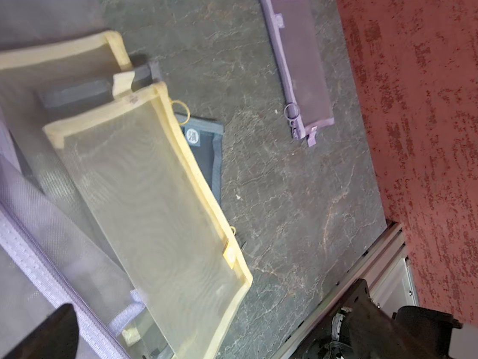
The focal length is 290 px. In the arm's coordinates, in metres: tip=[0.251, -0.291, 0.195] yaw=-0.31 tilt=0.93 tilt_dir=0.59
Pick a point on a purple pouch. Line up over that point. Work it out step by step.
Purple pouch: at (309, 111)
Going straight down, the gripper lands at: (80, 262)
Gap right in the image ≈ 0.328 m
Gap up in the image ≈ 0.183 m
Image right, in the arm's axes = (cos(yaw), sin(yaw)) = (cos(-0.31), sin(-0.31)) = (0.952, -0.305)
Image up, in the arm's axes = (-sin(yaw), cos(yaw)) = (0.305, 0.952)
Move = gap right * image right + gap up * image up = 0.328 * (0.952, -0.305) + 0.183 * (0.305, 0.952) = (0.368, 0.074) m
New position = tip + move = (0.251, -0.291) + (0.368, 0.074) = (0.619, -0.217) m
Length of the move = sqrt(0.368^2 + 0.074^2) = 0.375 m
Lined up before moving (within 0.02 m)? 0.375 >= 0.02, so no
